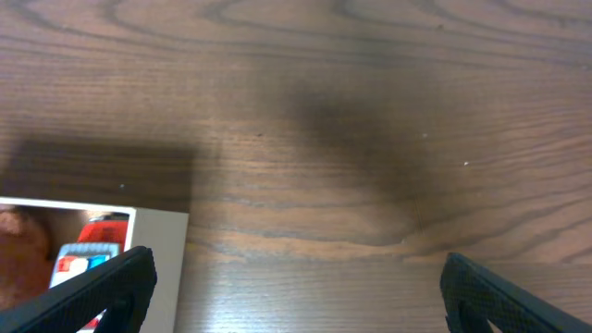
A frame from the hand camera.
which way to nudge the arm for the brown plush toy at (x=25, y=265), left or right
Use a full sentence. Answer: To reach the brown plush toy at (x=25, y=265), the hand has to go left.
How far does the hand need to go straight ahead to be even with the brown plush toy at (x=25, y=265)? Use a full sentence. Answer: Looking down the gripper's axis, the fingertips are behind the brown plush toy at (x=25, y=265) by 8.4cm.
